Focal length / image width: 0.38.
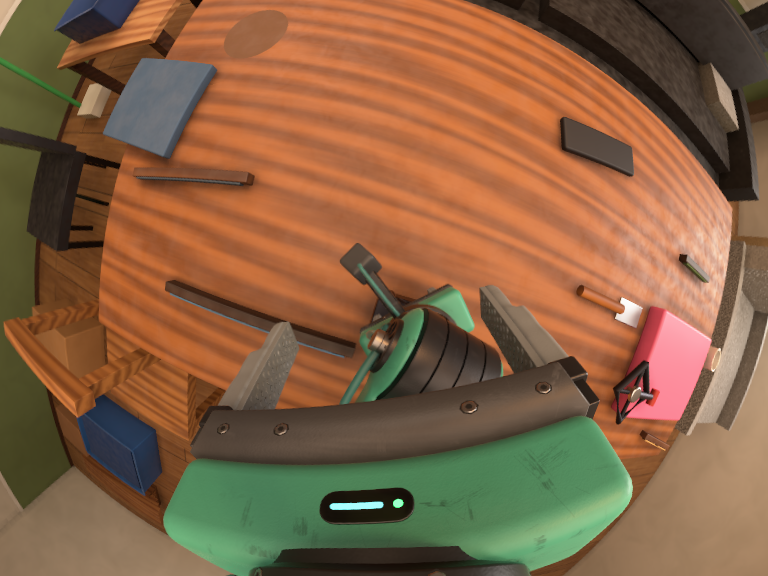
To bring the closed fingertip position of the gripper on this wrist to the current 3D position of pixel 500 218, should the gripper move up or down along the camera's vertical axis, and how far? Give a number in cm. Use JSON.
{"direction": "up", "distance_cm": 13.2}

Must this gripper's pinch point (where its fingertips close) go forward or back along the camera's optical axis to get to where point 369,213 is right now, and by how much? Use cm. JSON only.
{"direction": "forward", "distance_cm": 27.0}

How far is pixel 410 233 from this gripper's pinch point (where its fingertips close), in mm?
297

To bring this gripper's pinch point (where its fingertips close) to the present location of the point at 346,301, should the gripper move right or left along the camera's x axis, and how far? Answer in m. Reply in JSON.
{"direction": "left", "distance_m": 0.059}

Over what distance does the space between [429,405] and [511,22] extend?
27.74 inches

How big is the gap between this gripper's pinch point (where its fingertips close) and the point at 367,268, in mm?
82

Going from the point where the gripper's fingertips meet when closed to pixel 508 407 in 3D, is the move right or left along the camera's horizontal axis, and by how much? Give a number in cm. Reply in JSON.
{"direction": "right", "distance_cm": 3.0}

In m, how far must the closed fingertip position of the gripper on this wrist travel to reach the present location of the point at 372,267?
0.085

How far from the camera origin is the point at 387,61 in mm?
395

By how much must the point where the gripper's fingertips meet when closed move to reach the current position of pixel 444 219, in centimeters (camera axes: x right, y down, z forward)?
(9.4, -12.5, 27.3)

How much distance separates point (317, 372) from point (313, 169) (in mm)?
333

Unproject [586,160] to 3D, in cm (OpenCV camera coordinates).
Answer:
(38.9, -24.5, 42.4)

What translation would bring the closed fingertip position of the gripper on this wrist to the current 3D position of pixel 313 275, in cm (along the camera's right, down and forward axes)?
(-11.1, -3.8, 28.1)

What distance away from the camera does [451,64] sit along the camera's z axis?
397mm

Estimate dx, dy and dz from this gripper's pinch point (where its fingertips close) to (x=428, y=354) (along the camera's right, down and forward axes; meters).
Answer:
(0.024, 0.019, -0.006)

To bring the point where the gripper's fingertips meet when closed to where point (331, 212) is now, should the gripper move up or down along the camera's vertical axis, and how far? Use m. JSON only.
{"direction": "up", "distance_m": 0.135}

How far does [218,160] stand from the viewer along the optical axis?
413 millimetres

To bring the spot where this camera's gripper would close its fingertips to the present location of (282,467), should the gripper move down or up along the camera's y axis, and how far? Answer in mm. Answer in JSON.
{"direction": "down", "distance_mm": 25}

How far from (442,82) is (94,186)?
82.88 inches

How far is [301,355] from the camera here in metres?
0.463
